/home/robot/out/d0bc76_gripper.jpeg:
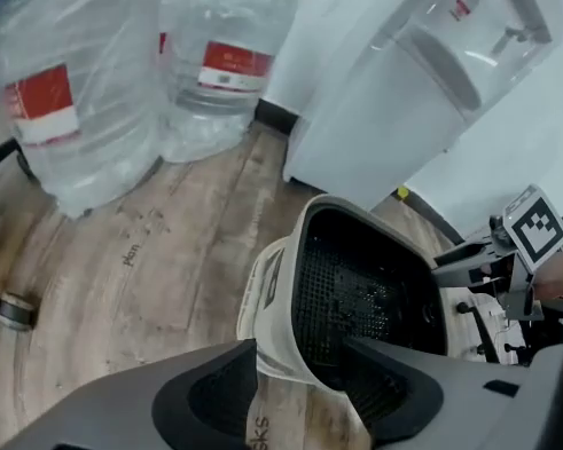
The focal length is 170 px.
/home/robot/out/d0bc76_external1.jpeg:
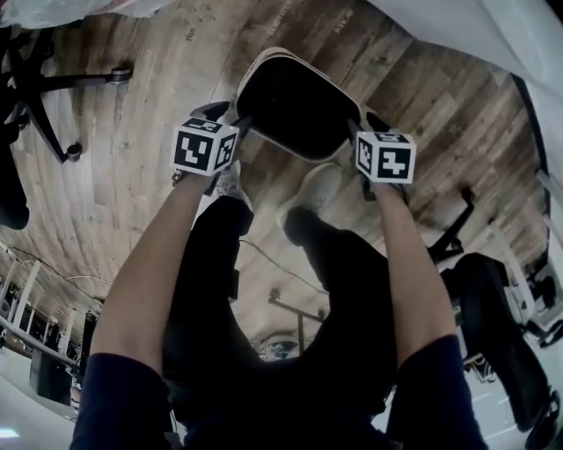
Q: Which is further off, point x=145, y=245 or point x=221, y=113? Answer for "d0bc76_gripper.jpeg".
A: Point x=221, y=113.
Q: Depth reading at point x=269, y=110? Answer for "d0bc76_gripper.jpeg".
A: 58.4 cm.
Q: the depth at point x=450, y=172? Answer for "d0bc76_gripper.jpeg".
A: 61.6 cm.
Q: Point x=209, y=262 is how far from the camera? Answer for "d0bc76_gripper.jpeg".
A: 28.3 cm.
